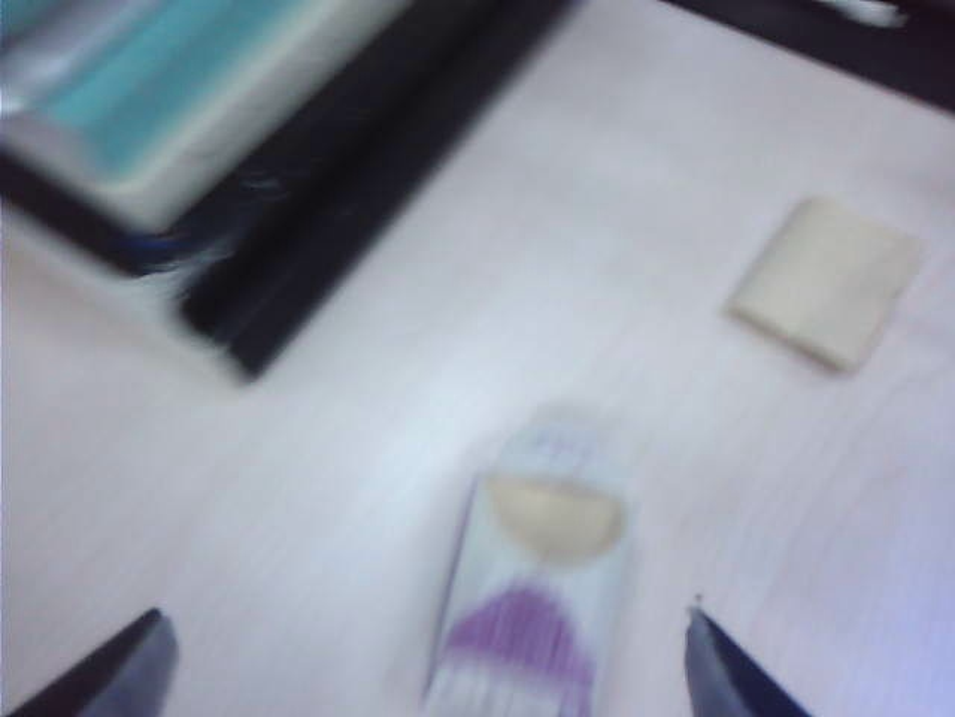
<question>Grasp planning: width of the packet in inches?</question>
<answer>about 2.1 inches</answer>
